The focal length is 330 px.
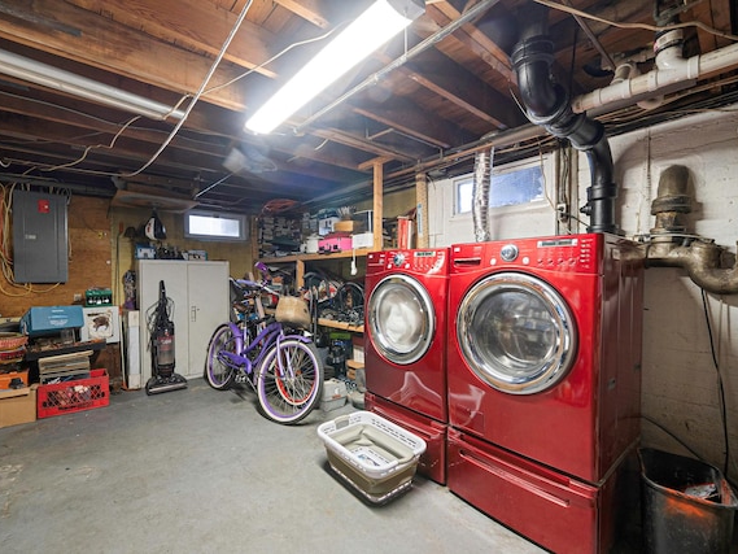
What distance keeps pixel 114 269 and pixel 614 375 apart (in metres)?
5.31

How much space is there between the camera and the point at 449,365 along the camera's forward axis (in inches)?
83.1

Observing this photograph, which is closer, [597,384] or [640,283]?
[597,384]

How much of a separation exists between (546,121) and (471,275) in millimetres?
958

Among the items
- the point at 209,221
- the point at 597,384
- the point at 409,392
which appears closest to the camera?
the point at 597,384

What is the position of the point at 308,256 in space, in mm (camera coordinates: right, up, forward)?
(-780, 261, 4133)

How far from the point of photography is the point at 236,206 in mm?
5203

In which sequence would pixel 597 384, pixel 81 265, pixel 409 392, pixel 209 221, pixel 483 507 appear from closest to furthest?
pixel 597 384, pixel 483 507, pixel 409 392, pixel 81 265, pixel 209 221

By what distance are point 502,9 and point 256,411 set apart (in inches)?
142

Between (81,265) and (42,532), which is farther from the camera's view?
(81,265)

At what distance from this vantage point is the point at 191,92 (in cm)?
188

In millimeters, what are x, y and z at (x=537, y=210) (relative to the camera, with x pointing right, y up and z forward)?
(1353, 535, 2741)

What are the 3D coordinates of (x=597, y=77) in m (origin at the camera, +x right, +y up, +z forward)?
(1.44, 1.27, 2.17)

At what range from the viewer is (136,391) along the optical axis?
154 inches

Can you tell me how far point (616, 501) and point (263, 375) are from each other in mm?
2695

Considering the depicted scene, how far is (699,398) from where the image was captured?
7.03 feet

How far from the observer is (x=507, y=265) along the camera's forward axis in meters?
1.83

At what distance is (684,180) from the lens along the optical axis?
6.91 ft

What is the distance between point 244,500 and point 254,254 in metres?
4.00

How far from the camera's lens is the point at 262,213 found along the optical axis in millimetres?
5241

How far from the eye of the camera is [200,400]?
11.9 ft

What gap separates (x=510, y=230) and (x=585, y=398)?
5.39 feet
